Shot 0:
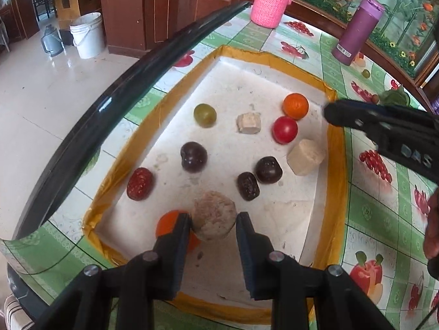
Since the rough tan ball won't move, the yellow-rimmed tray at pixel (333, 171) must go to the left in the image to meet it.
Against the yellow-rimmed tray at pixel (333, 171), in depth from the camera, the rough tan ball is closer.
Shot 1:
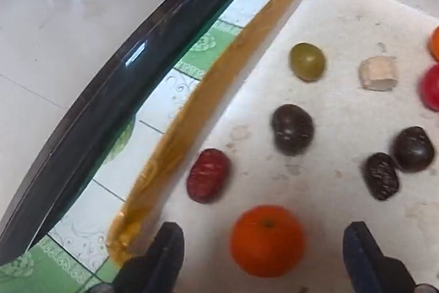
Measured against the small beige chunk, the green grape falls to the left in the image.
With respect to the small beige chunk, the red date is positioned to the left in the frame.
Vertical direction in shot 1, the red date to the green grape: up.
